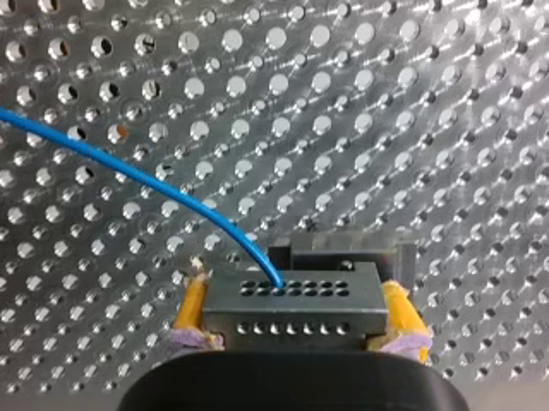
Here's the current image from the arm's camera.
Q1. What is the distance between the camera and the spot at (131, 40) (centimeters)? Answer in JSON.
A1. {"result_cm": 24.1}

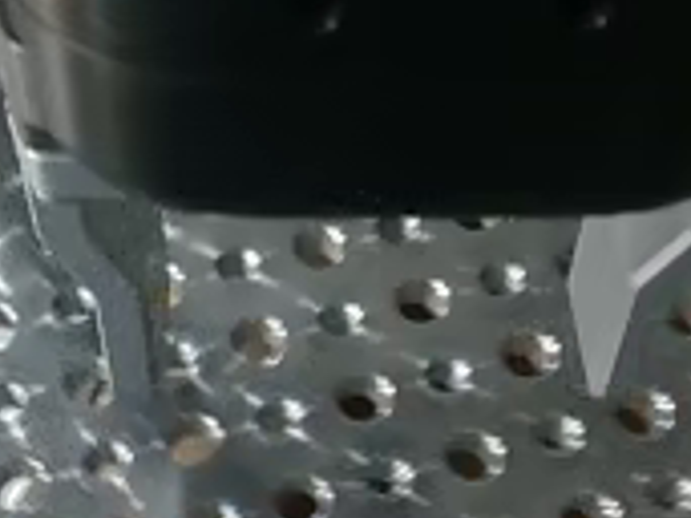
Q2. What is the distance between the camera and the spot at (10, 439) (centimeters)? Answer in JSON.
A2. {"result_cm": 19.5}

